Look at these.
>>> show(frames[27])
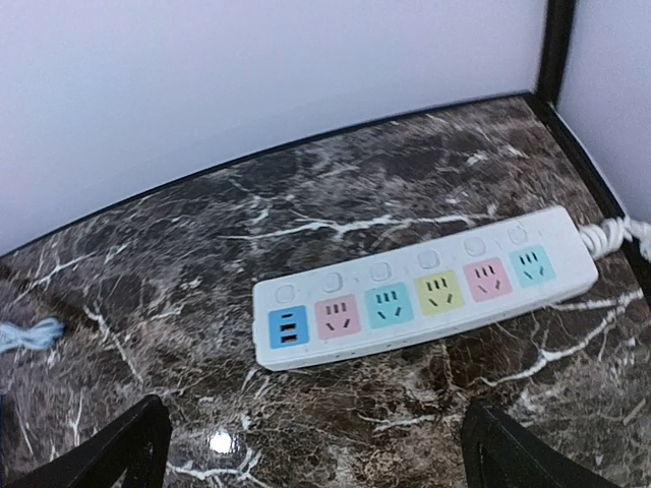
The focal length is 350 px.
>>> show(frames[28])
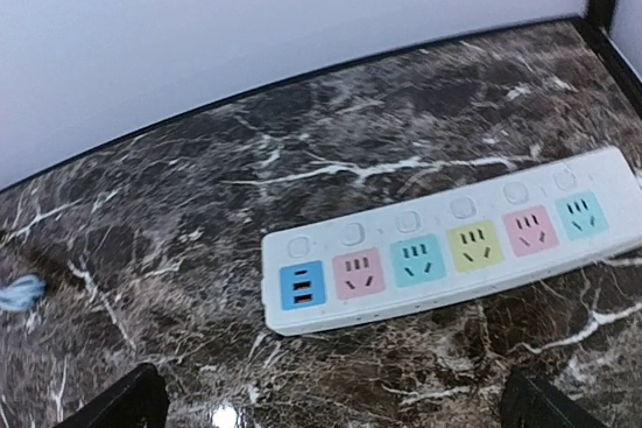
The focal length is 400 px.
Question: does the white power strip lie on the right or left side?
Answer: Right.

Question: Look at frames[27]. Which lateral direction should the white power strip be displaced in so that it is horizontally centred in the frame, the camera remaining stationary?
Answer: Left.

